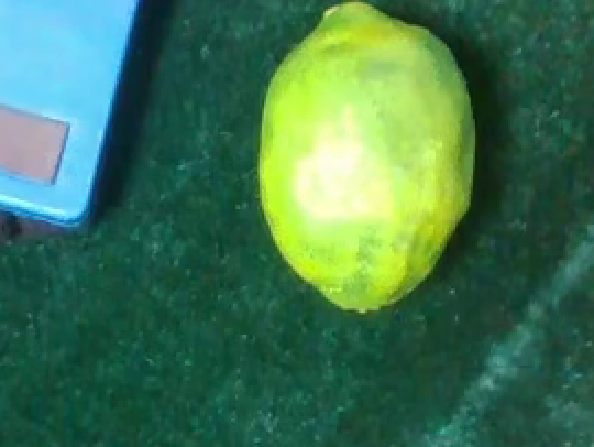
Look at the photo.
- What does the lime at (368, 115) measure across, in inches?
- Roughly 2.4 in.
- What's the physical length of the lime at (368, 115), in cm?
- About 9.0 cm.
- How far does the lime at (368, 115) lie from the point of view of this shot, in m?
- Estimated at 0.377 m.
